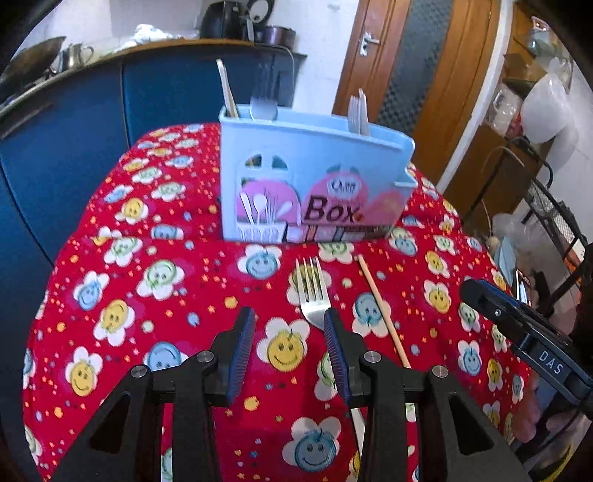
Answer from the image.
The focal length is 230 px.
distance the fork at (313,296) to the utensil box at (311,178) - 9.1 centimeters
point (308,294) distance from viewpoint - 17.6 centimeters
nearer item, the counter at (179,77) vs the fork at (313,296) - the fork
